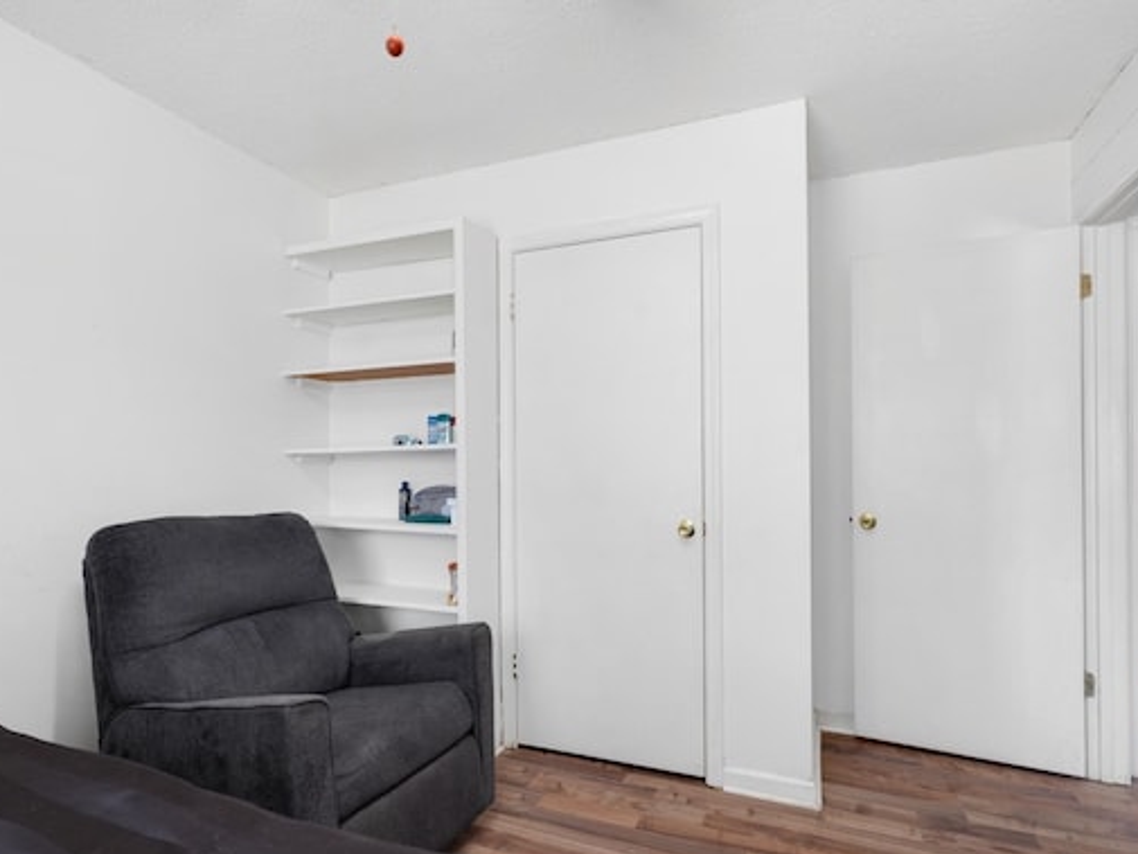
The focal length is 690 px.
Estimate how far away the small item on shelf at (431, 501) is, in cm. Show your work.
Edges: (409, 504), (454, 504)
True size ≈ 18.7 cm
Size in the image = 454 − 409 = 45 px
Depth = focal length × true size / size in the image = 690 × 18.7 / 45 = 286.7 cm
